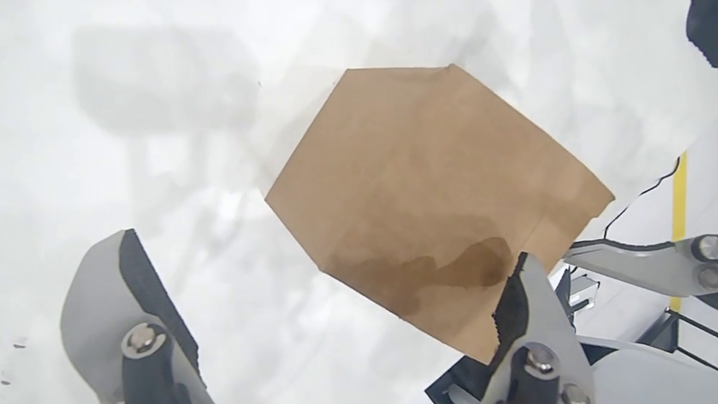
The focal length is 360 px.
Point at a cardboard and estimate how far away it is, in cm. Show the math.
Location: (418, 186)
Edges: (359, 291), (504, 102)
Size in the image = sqrt((504 - 359)**2 + (291 - 102)**2) = 238 px
Physical size ~ 7.9 cm
Depth = focal length * physical size / size in the image = 360 * 7.9 / 238 = 11.9 cm
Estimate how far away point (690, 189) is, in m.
1.530
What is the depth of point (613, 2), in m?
0.234
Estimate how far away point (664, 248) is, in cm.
12.0
